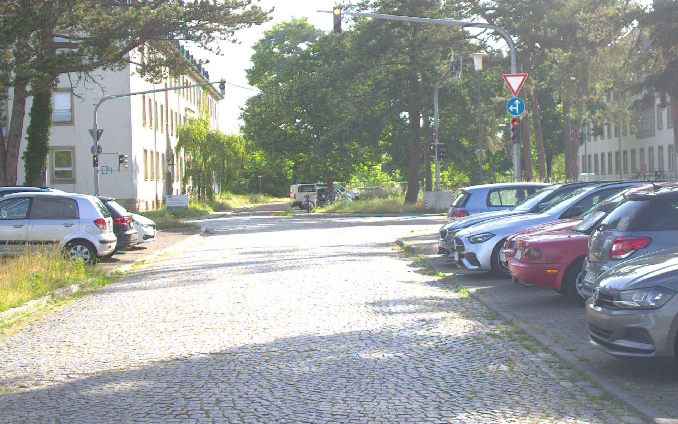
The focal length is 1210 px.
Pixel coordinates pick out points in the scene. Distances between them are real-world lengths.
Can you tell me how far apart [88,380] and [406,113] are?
55077 mm

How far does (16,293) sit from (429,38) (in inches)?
2085

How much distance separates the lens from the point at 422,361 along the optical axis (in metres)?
10.4

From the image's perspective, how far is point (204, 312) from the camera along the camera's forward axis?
1450 cm

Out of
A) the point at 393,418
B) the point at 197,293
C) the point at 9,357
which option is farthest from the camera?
the point at 197,293

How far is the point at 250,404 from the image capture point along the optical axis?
8.22 metres

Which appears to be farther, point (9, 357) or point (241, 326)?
point (241, 326)

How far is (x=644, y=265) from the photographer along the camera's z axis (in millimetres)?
10093

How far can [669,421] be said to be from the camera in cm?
790

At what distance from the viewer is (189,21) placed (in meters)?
42.5

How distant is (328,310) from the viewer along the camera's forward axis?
14.5 meters

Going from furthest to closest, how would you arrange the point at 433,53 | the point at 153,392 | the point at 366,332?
1. the point at 433,53
2. the point at 366,332
3. the point at 153,392

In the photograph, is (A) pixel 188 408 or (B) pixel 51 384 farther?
(B) pixel 51 384

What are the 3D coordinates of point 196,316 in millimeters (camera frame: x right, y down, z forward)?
(-1662, 1272, 14295)

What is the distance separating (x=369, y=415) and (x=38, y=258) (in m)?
14.0

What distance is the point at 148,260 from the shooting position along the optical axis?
2676cm

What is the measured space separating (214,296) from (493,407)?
8.77 metres

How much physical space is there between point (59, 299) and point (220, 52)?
2717 centimetres

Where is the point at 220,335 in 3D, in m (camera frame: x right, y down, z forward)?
(-1.18, 1.29, 12.30)

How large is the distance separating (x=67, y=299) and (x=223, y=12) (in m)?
26.4

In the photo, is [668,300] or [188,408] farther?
[668,300]

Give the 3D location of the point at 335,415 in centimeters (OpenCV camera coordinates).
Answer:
(-1, 135, 793)

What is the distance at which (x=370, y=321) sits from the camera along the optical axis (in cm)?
1336
